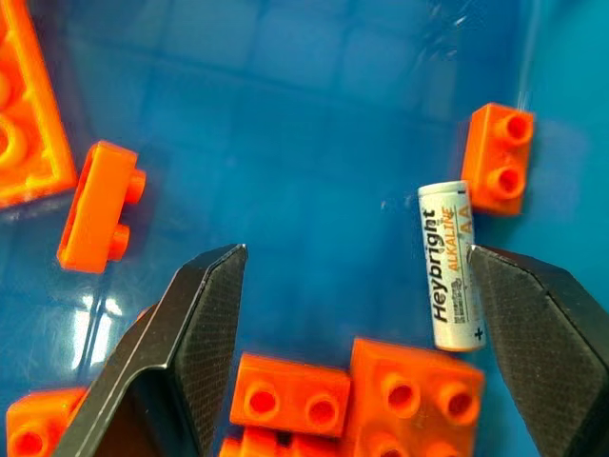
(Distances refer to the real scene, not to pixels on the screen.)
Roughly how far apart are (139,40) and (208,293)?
99 millimetres

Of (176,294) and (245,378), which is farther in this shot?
(245,378)

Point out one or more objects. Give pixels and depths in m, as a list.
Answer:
- battery [452,266]: 0.118 m

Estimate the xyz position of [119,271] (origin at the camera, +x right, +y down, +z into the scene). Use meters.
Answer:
(-0.058, 0.014, 0.119)

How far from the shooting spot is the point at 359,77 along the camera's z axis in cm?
13.4

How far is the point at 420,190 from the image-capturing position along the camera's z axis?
126 mm

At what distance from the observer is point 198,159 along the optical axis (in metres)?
0.125

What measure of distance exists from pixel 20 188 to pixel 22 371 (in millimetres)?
56

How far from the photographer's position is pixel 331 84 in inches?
5.23

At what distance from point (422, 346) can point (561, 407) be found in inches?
2.43

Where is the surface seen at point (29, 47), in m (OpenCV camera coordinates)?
(-0.084, -0.056, 0.114)

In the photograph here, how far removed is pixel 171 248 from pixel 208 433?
0.066 meters

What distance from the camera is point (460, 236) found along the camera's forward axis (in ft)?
0.388

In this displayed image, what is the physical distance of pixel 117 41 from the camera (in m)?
0.124

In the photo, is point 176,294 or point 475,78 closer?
point 176,294

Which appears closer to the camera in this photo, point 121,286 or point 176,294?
point 176,294

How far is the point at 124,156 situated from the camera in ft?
0.375

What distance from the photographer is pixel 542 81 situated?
12.8 cm
